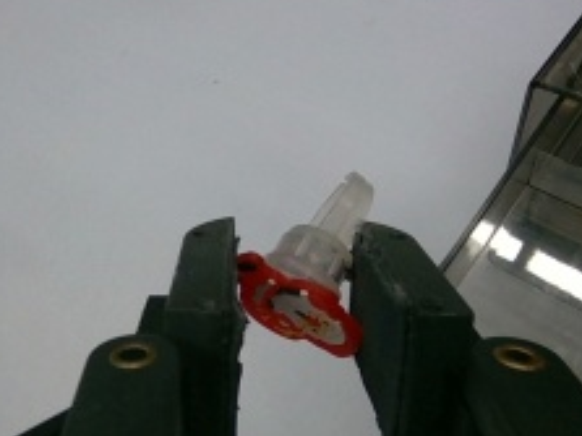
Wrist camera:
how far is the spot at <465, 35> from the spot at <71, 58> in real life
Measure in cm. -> roughly 24.3 cm
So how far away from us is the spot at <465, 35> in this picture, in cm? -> roughly 31.2 cm
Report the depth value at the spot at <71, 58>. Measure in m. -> roughly 0.366 m
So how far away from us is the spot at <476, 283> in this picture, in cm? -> roughly 23.7 cm
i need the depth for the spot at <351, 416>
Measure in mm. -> roughly 217 mm
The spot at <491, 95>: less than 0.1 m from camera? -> no
